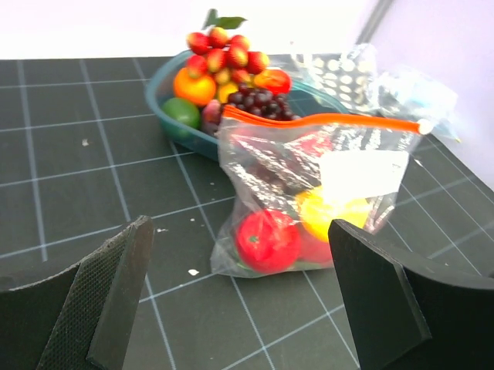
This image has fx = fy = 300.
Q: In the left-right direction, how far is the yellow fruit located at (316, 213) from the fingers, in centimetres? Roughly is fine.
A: 8 cm to the right
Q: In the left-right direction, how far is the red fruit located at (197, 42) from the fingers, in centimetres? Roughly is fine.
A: 8 cm to the left
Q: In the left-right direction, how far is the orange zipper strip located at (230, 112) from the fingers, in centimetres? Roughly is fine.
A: 1 cm to the left
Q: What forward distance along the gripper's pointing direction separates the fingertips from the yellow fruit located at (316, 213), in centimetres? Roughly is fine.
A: around 10 cm
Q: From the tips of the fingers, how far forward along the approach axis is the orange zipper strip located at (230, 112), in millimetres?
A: around 147 mm
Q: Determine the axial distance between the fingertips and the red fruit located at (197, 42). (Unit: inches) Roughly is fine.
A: around 17 in
